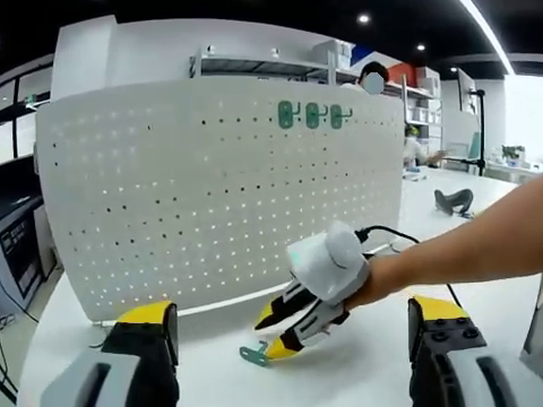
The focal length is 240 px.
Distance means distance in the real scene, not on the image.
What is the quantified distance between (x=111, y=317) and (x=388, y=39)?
4636mm

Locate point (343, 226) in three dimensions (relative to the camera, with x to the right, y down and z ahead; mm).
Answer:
(69, 23, 224)

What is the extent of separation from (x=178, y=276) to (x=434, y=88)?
5.203 metres

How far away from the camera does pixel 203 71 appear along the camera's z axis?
2207 millimetres

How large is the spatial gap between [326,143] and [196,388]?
0.432 meters

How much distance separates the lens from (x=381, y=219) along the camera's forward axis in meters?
0.524

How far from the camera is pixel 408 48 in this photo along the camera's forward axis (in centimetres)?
320.3

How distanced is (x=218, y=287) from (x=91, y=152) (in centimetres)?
29.4

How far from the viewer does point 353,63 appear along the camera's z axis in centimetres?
320.0

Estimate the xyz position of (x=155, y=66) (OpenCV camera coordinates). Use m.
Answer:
(-1.329, -1.498, 2.118)

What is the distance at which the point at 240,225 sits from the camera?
1.231ft

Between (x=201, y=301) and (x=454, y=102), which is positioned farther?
(x=454, y=102)

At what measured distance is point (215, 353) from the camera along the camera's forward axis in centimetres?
29.1

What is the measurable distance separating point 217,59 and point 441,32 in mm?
3628

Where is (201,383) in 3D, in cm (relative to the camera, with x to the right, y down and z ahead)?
(-9.5, 23.4, 23.6)

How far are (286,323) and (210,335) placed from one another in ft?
0.400

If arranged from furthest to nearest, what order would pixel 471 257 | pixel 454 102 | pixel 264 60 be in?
pixel 454 102
pixel 264 60
pixel 471 257

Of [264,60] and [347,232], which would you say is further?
[264,60]

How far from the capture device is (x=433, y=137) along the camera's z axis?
3.797 metres

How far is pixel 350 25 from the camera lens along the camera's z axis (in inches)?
108.59

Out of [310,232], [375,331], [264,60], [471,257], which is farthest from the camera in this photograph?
[264,60]

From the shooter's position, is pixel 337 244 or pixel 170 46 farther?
pixel 170 46

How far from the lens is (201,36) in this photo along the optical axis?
224.3 cm
